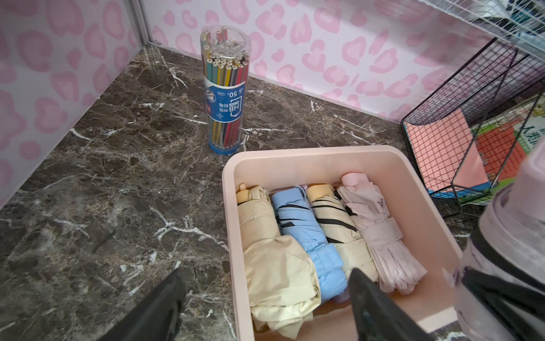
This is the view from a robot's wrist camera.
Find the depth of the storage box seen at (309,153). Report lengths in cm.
26.9 centimeters
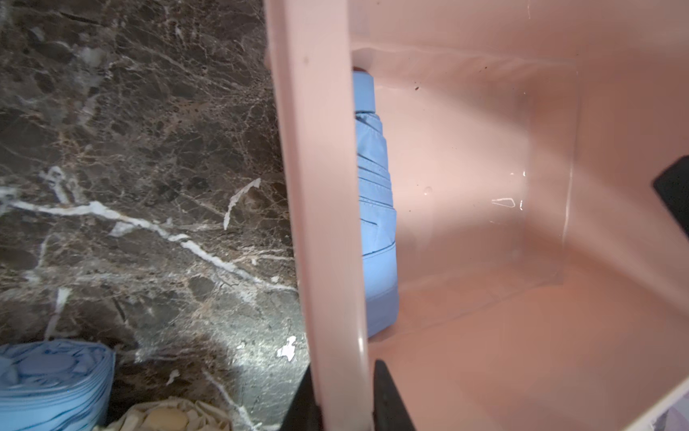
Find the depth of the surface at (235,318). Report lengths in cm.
20.2 centimeters
